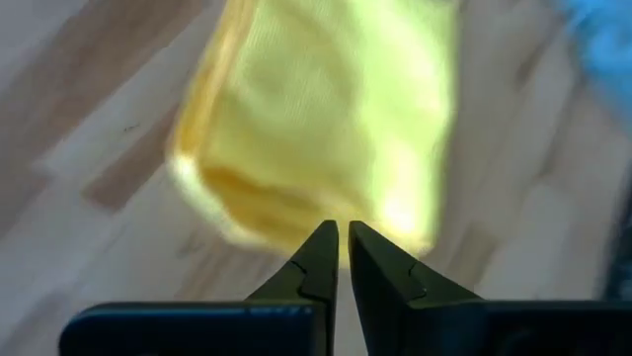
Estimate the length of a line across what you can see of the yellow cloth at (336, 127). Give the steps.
Physical size ≈ 18.8 cm
Edges: (177, 124), (447, 130)
Size in pixels = √((447 - 177)² + (130 - 124)²) = 270 px
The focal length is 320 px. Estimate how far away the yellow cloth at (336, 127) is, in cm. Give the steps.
Distance from the camera = focal length × physical size / size in pixels = 320 × 18.8 / 270 = 22.3 cm
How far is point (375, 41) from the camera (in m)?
0.234
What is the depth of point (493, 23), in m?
0.279
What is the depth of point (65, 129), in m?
0.164
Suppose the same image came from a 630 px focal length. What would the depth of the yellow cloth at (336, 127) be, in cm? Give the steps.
Distance from the camera = focal length × physical size / size in pixels = 630 × 18.8 / 270 = 43.9 cm
